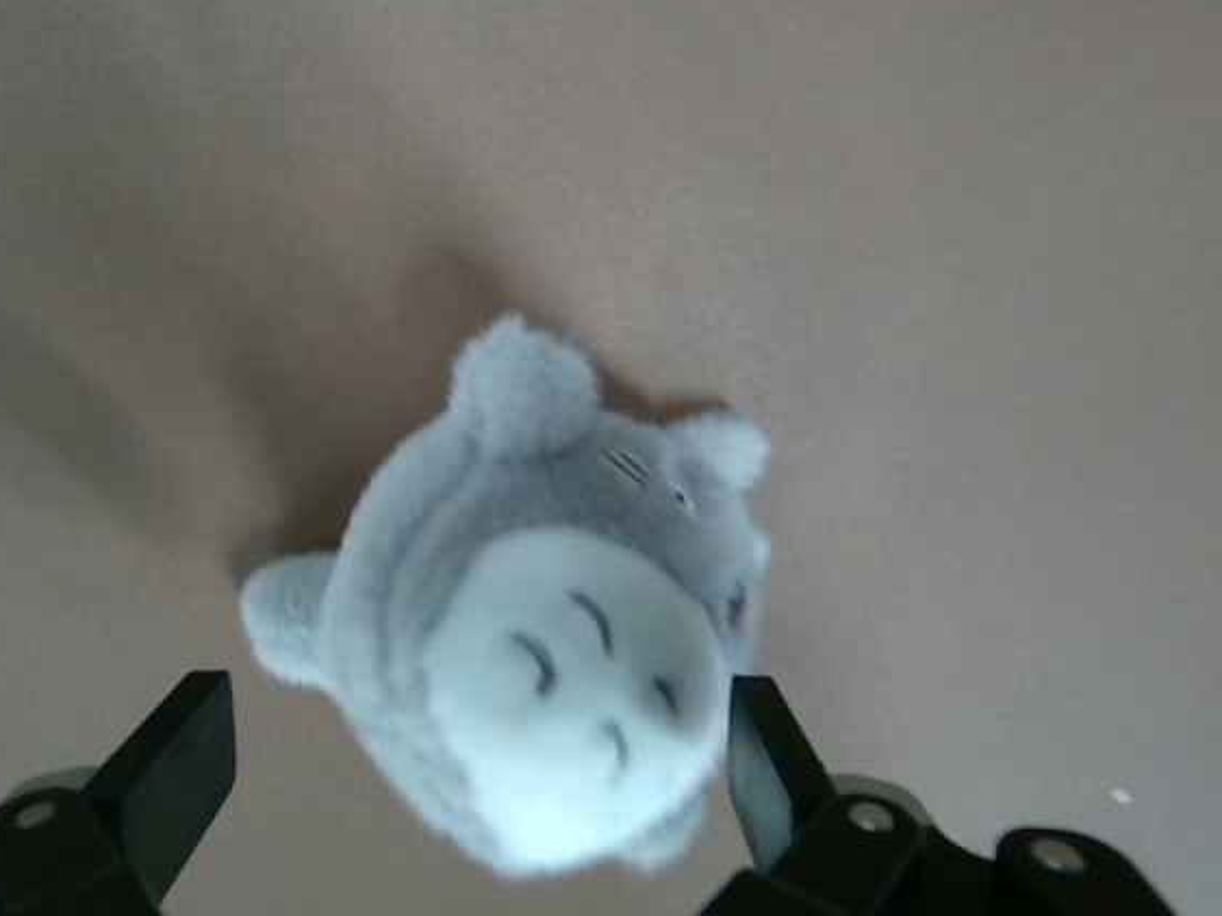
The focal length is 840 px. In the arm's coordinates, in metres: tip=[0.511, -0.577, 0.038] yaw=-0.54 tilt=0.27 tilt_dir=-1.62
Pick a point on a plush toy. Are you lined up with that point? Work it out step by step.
Plush toy: pixel (530, 617)
Going straight down, the gripper lands at: (481, 722)
Error right in the picture ≈ 0.008 m
Error up in the picture ≈ 0.034 m
Picture right, in the arm's axes = (cos(yaw), sin(yaw)) = (cos(-0.54), sin(-0.54)) = (0.858, -0.514)
Picture up, in the arm's axes = (-sin(yaw), cos(yaw)) = (0.514, 0.858)
Move = error right · picture right + error up · picture up = 0.008 · (0.858, -0.514) + 0.034 · (0.514, 0.858) = (0.024, 0.025) m
New position = tip + move = (0.511, -0.577) + (0.024, 0.025) = (0.535, -0.552) m
Distance to move = √(0.024² + 0.025²) = 0.035 m
Lined up (within 0.02 m)? 0.035 ≥ 0.02, so no
